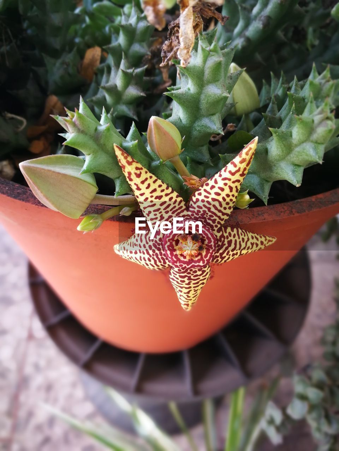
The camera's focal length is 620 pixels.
[INFO] length (the flower petal at (222, 190)): 42 millimetres
[INFO] object width the star-shaped flower at (198, 208): 72 millimetres
[INFO] the green flower bud at (60, 183) measured width: 25 millimetres
[INFO] the green succulent stem at (202, 96) real width: 30 millimetres
[INFO] the dark plant stand at (189, 364) → the green flower bud at (60, 183) length: 259 millimetres
[INFO] width (the spiky succulent stem at (103, 148)): 26 millimetres
